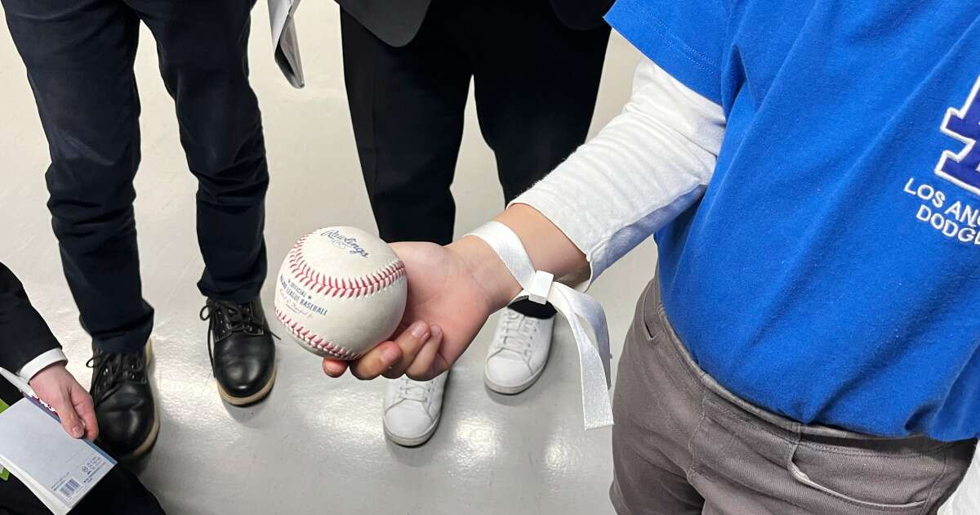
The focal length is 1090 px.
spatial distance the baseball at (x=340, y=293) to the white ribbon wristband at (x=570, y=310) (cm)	13.3
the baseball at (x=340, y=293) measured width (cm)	7.5
